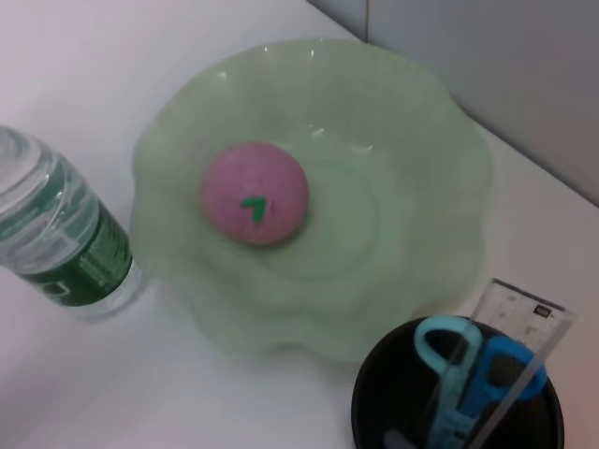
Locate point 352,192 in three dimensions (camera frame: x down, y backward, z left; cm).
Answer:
(-2.3, -38.6, -3.2)

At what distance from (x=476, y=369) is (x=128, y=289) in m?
0.215

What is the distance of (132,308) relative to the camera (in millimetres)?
363

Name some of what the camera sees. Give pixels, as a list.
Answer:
- clear ruler [519, 323]

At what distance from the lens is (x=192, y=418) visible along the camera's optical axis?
331 millimetres

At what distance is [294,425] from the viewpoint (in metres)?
0.325

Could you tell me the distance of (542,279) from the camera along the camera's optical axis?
35.5 centimetres

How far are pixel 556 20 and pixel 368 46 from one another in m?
0.113

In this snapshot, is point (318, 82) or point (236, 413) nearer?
point (236, 413)

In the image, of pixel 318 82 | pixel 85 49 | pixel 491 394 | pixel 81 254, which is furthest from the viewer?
pixel 85 49

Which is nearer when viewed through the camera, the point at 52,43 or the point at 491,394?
the point at 491,394

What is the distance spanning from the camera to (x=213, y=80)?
0.374m

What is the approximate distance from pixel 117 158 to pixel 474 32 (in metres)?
0.260

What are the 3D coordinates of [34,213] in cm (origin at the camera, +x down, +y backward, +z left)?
(-0.5, -26.1, 12.4)

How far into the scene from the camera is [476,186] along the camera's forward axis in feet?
1.080

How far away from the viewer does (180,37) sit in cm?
46.4

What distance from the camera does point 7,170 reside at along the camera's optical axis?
0.247 m

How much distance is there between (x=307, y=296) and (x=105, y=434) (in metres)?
0.141
